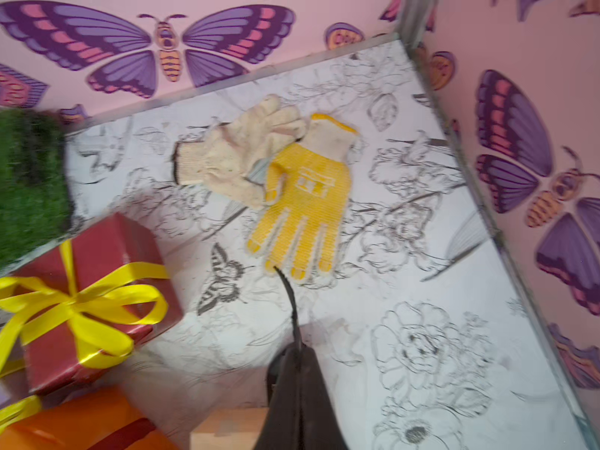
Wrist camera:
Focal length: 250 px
further back: the dark red paper box located at x=112, y=249 or pixel x=95, y=177 = pixel x=95, y=177
pixel x=483, y=251 camera range = 0.328 metres
the dark red paper box located at x=112, y=249 ↔ pixel x=483, y=251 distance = 0.449 metres
pixel x=468, y=358 z distance from camera = 0.299 metres
Distance (pixel x=276, y=339, pixel x=468, y=358) = 0.228 metres
pixel x=6, y=142 depth estimate = 0.366 metres
Euclidean distance pixel x=89, y=176 to pixel x=95, y=177 = 0.013 metres
Euclidean distance pixel x=435, y=388 to pixel x=6, y=142 = 0.658 metres
